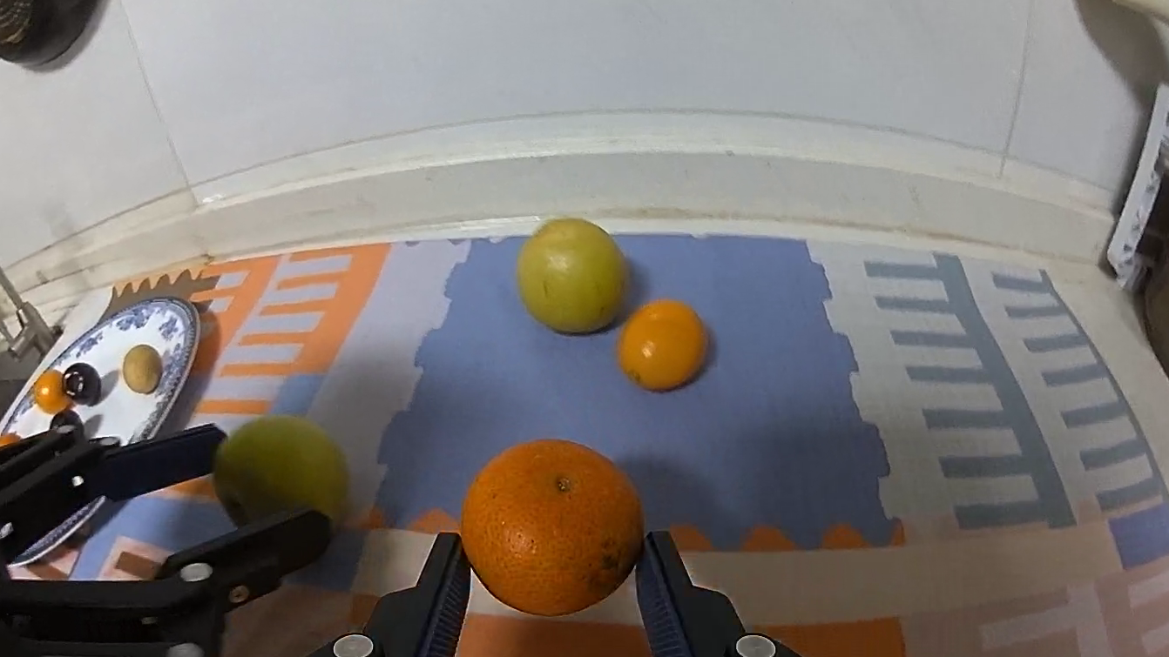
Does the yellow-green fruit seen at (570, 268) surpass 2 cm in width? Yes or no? yes
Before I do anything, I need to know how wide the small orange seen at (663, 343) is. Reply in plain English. Width-wise, the small orange seen at (663, 343) comes in at 3.4 cm.
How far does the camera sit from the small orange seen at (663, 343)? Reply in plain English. The picture puts the small orange seen at (663, 343) at a depth of 19.4 cm.
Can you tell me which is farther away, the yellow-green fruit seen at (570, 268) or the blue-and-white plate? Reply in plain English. Given the yellow-green fruit seen at (570, 268) and the blue-and-white plate, the farther one from the lens is the blue-and-white plate.
